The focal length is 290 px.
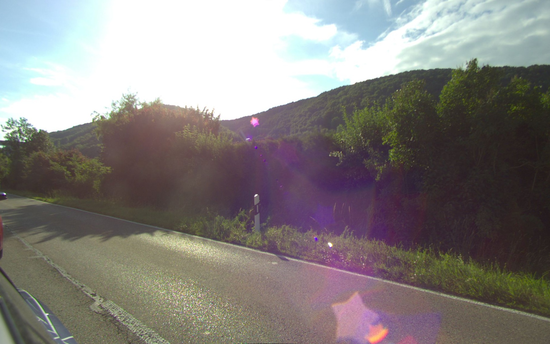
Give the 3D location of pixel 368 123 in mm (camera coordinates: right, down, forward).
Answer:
(3112, -1475, 9075)

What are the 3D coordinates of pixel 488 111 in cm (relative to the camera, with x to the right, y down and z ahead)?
(443, -118, 581)

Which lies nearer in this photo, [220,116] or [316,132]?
[316,132]

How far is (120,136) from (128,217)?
33.7 ft

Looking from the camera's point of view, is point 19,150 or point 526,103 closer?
point 526,103

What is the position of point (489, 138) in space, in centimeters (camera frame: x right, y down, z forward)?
(450, -64, 588)

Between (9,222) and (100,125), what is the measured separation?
18976 mm

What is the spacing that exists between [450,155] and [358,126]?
11.0 ft

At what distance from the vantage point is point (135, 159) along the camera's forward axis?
19.2 m

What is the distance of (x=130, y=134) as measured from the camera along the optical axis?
1860 centimetres

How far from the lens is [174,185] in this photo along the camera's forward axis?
52.9 ft

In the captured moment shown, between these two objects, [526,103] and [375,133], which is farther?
[375,133]

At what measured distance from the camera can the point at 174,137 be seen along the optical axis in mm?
18897

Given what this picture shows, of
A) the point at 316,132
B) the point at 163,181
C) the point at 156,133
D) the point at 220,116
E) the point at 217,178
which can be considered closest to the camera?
the point at 316,132

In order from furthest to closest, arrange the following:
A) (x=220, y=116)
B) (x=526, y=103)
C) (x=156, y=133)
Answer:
(x=220, y=116) → (x=156, y=133) → (x=526, y=103)

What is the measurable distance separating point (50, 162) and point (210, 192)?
19.8 meters

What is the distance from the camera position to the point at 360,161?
879cm

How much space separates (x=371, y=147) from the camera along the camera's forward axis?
8.32m

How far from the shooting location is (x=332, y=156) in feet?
31.9

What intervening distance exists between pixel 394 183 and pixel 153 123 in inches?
664

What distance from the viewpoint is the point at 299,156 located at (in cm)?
1063

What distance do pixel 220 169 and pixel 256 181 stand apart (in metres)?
2.46

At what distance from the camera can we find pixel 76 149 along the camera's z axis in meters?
31.3
